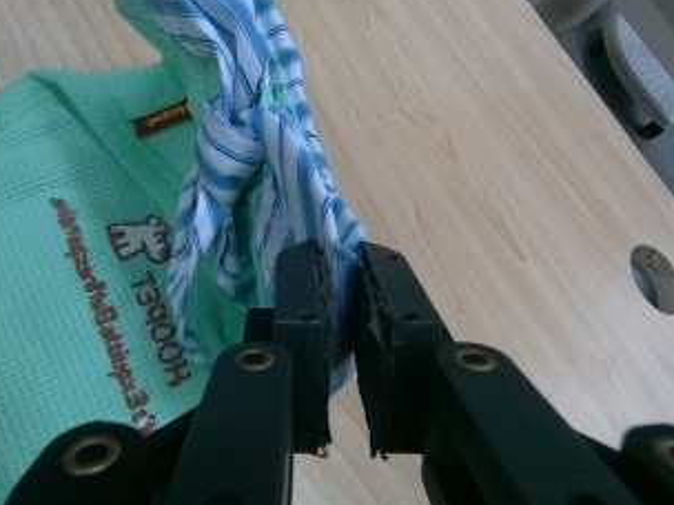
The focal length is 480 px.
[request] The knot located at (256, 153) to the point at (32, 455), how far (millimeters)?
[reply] 127
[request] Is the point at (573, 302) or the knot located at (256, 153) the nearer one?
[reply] knot located at (256, 153)
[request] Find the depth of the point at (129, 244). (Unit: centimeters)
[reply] 18.4
